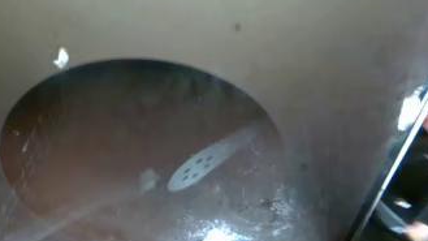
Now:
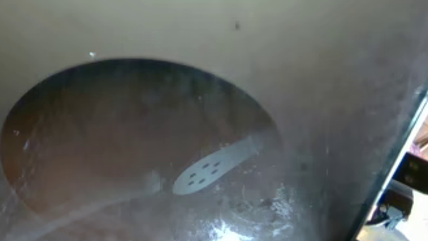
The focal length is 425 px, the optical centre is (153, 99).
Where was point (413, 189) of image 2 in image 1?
out of view
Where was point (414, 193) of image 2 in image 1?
out of view
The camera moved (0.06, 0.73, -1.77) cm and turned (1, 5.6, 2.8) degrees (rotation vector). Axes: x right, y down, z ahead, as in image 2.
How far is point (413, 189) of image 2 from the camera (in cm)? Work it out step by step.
Match in image 1: out of view, so can't triangulate
Depth ≈ 36.9 cm
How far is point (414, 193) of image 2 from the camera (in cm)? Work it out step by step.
Match in image 1: out of view, so can't triangulate
Depth ≈ 36.9 cm
